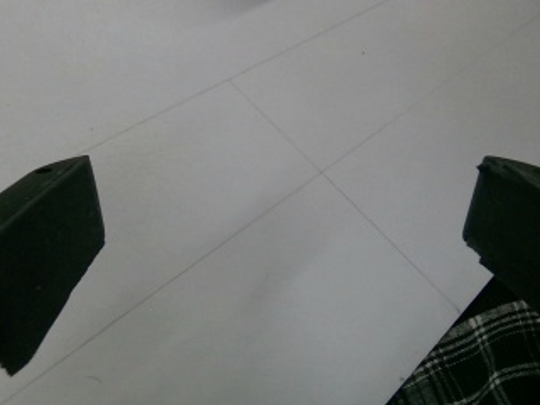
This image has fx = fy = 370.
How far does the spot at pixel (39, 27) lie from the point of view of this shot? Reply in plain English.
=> Close to 24.8 cm.
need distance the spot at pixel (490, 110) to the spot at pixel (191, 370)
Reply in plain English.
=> roughly 26.8 cm
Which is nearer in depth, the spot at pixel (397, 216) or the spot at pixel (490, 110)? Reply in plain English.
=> The spot at pixel (397, 216) is nearer.
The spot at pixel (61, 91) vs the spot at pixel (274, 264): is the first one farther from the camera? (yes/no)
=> Yes
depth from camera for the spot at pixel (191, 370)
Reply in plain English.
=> It's about 16.3 cm away.
